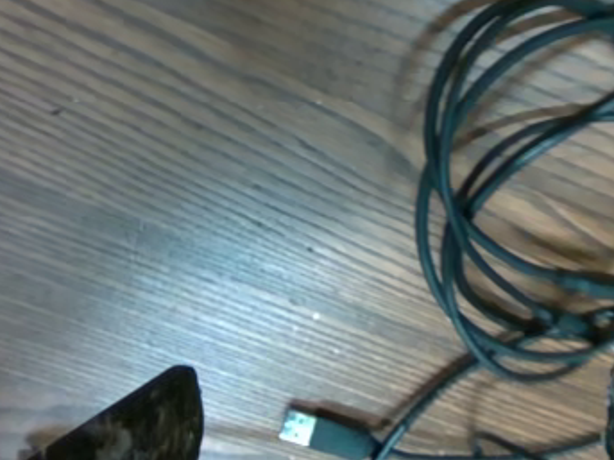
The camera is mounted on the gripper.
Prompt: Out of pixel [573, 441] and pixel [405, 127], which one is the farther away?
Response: pixel [573, 441]

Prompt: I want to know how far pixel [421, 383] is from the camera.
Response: 251 mm

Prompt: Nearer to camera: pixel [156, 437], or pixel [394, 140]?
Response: pixel [156, 437]

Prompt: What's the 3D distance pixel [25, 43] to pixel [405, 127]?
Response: 121 mm

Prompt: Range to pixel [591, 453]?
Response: 268 mm

